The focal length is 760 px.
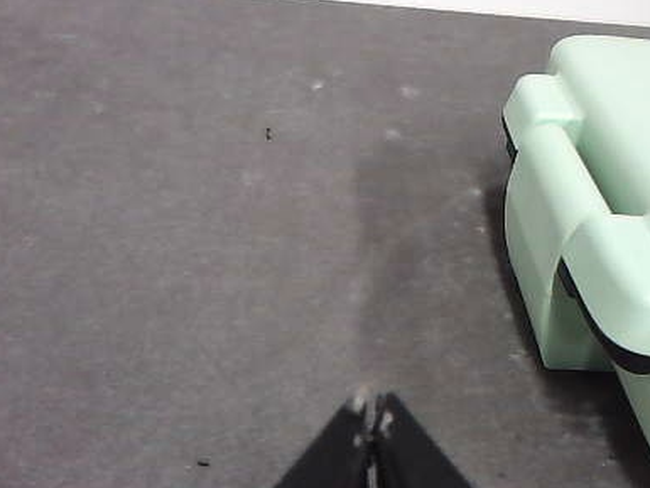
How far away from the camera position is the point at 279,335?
12.42 inches

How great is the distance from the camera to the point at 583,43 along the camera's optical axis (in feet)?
1.210

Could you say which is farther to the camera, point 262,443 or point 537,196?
point 537,196

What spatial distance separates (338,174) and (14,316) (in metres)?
0.186

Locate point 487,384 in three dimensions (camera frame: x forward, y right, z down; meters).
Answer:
(0.298, 0.064, 0.055)

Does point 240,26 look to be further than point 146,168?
Yes

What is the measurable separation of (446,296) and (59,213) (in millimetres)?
189

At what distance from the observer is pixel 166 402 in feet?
0.926

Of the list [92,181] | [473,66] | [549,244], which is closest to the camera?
[549,244]

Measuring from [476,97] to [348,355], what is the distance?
28.8 cm

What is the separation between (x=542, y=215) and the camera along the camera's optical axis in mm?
288

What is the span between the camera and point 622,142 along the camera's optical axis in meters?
0.283

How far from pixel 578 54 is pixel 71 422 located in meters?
0.269

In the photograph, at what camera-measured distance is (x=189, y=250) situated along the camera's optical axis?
0.361 m

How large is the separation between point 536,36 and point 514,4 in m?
0.059

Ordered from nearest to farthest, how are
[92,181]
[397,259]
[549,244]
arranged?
[549,244] → [397,259] → [92,181]

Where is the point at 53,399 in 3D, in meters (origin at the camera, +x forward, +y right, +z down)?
(0.281, -0.096, 0.055)

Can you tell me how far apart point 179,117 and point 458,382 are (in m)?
0.261

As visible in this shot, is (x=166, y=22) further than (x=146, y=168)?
Yes

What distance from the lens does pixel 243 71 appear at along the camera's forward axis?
21.37 inches

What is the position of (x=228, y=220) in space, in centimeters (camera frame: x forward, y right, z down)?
(38.4, -4.8, -1.2)

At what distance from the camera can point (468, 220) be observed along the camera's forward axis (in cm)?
39.7

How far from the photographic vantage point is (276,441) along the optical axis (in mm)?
270
